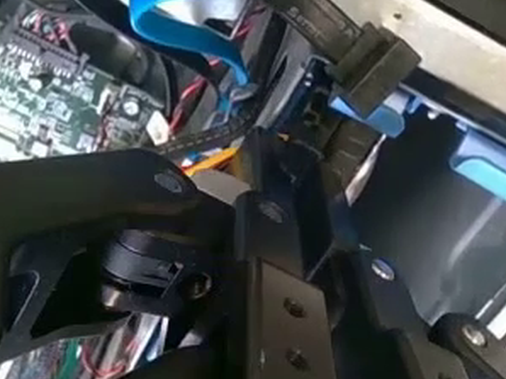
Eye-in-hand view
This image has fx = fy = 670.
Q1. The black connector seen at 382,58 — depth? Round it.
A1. Depth: 11 cm.

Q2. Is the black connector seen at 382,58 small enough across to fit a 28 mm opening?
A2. Yes

